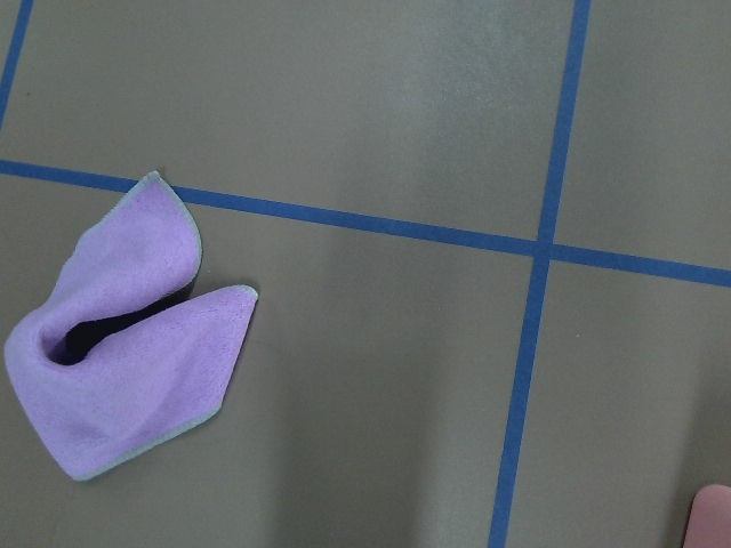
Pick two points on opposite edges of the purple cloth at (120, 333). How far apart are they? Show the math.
Real size ≈ 14.0 cm
Edge pixels: (64, 265), (195, 424)
Apparent size = √((195 - 64)² + (424 - 265)²) = 206 px
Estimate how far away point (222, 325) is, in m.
0.326
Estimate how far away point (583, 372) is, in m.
0.316
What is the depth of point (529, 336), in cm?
32.2
